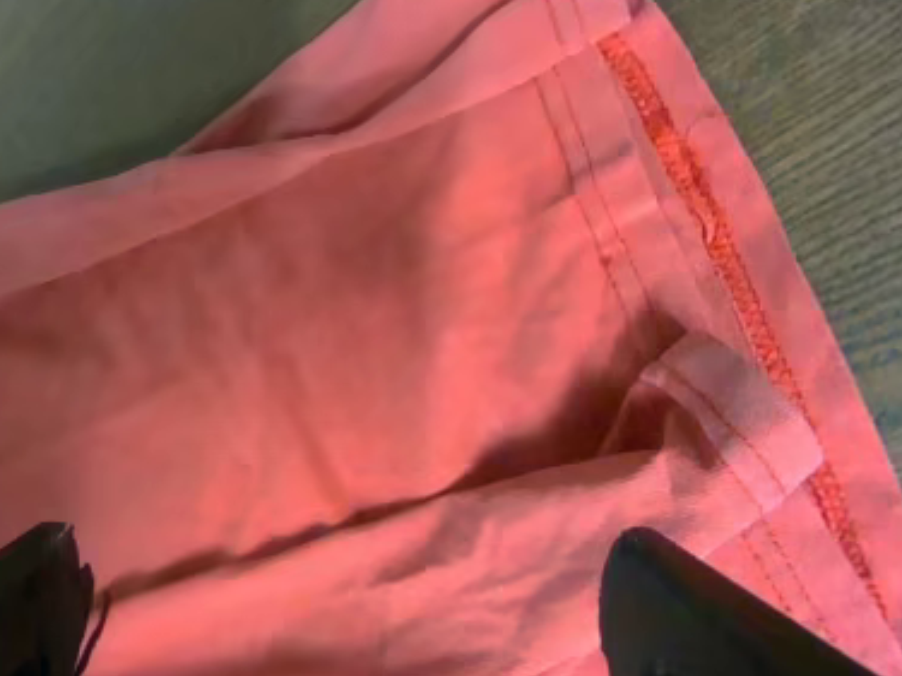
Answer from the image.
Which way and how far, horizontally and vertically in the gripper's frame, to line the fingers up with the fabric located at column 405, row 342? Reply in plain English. The sideways and vertical offset from the gripper's axis to the fabric located at column 405, row 342 is 0.7 inches right and 1.9 inches down.
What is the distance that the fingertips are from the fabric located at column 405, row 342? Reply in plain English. From the fingertips, the distance to the fabric located at column 405, row 342 comes to 5.9 inches.
